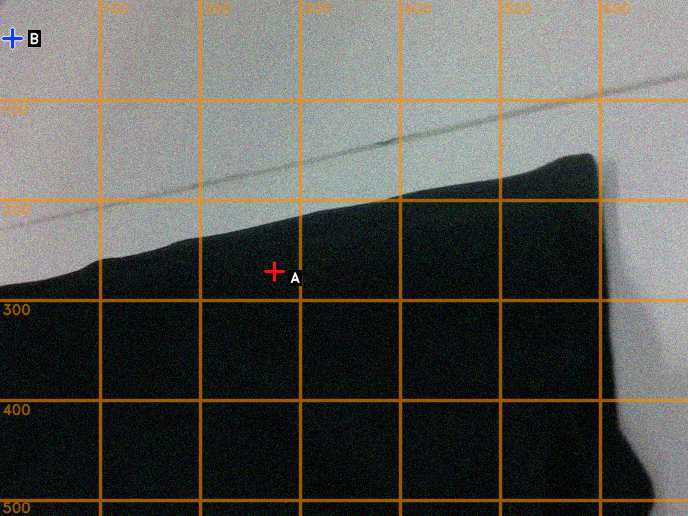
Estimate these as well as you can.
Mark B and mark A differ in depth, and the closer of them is mark A.
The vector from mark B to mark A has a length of sixty-eight centimetres.
